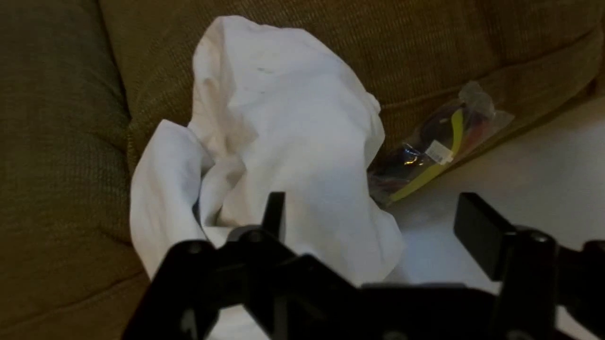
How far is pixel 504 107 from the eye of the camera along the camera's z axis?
35.8 cm

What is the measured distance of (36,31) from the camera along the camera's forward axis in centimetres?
38.9

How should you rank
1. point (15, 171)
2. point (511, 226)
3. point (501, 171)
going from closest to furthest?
point (511, 226)
point (15, 171)
point (501, 171)

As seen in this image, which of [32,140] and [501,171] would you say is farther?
[501,171]

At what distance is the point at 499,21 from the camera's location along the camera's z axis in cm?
30.9

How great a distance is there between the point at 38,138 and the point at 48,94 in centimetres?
5.6

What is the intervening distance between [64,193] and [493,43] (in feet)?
1.34

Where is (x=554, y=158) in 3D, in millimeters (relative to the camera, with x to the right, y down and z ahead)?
(319, -16, 443)

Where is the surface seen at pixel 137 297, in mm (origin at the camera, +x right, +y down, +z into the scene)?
(-171, 130, 357)

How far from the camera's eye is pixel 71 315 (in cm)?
33.4

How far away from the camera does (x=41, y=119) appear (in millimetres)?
328

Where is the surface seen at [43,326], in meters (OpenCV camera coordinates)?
(-0.246, 0.147, 0.328)

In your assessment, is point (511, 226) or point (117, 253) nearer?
point (511, 226)

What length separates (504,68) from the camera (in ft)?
1.08

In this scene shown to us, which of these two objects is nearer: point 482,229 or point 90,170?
point 482,229

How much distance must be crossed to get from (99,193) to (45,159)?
5.2cm

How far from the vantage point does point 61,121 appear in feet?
1.11

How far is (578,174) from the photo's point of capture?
42.6 centimetres

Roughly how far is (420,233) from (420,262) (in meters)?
0.04

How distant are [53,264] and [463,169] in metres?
0.48

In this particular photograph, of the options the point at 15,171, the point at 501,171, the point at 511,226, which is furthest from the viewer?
the point at 501,171

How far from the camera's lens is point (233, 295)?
0.12 metres

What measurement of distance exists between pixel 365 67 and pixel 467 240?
0.21 meters
